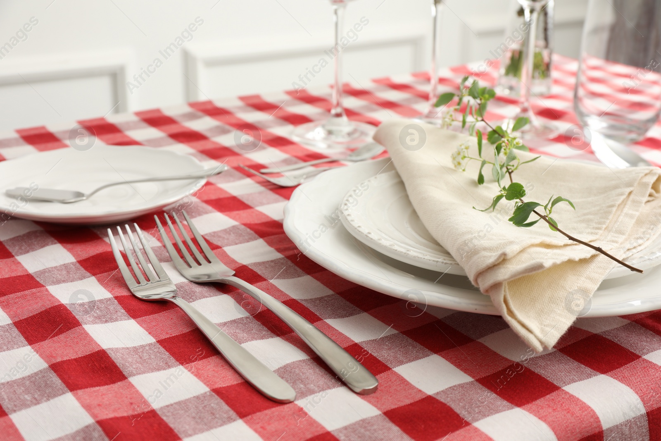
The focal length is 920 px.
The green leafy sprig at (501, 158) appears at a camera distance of 65.9 cm.
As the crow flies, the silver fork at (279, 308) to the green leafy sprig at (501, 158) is 22.1 cm.
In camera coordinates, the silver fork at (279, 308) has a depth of 53.2 cm.
